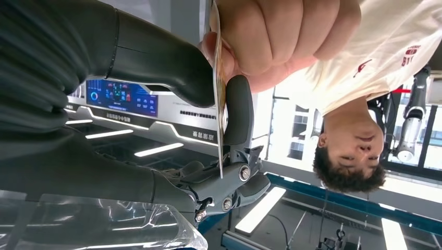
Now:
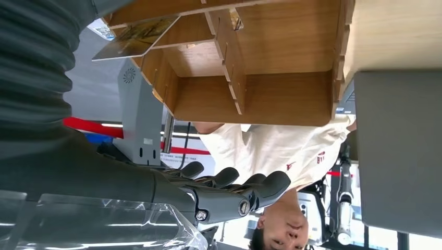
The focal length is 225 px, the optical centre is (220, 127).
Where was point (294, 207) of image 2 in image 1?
[364, 115]
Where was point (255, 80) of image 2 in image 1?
out of view
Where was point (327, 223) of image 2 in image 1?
[386, 141]
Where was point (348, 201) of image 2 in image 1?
[418, 117]
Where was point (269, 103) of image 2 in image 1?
out of view
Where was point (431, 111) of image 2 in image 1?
out of view
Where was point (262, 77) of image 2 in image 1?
out of view
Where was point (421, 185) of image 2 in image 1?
out of view
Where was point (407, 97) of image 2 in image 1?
out of view
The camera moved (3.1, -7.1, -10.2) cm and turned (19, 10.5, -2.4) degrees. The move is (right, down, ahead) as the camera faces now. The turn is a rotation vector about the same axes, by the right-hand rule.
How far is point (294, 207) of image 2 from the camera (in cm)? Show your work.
Match in image 1: (364, 115)
Lens distortion: small
With the camera's turn undone = (364, 115) rotated by (-19, -10.5, 2.4) degrees = (314, 194)
Shift in x = 314 - 294 = 20 px
Pixels from centre = 314 - 220 = 94 px
Depth = (focal length * move right - pixels from centre * move ahead) / shift = (225 * 3.1 - 94 * (-10.2)) / 20 = (697.5 - (-958.8)) / 20 = 1656.3 / 20 = 82.8 cm
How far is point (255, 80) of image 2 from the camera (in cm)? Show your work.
Match in image 1: out of view, so can't triangulate
Depth by eye ≈ 28.1 cm
